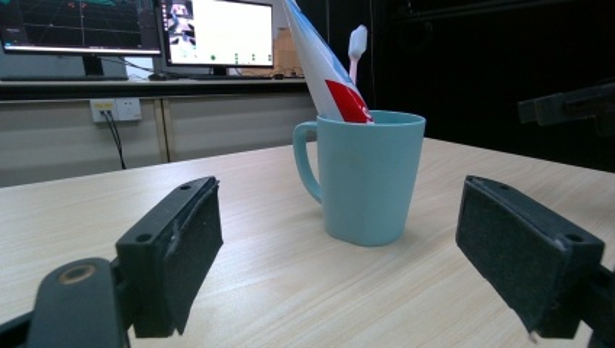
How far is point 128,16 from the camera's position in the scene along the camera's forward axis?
1444 mm

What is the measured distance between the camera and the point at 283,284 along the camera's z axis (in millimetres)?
210

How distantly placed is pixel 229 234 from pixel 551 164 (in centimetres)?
50.1

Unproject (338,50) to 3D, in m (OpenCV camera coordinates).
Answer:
(0.138, -0.559, 1.411)

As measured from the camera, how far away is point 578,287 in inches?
2.42

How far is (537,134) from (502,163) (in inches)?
29.77

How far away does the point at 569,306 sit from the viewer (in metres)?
0.063

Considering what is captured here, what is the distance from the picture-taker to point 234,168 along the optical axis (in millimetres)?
455

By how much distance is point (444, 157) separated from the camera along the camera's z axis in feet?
1.738

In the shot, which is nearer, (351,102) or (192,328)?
(192,328)

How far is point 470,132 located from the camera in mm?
1275

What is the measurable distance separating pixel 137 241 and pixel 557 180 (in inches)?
20.15

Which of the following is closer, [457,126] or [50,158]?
[50,158]

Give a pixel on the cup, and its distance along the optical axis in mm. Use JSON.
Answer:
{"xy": [370, 177], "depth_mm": 236}

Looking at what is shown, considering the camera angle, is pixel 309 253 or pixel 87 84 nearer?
pixel 309 253

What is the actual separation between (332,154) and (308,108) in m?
1.625

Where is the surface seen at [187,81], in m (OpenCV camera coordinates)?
(-0.459, -0.354, 1.201)

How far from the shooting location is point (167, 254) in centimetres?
6.9
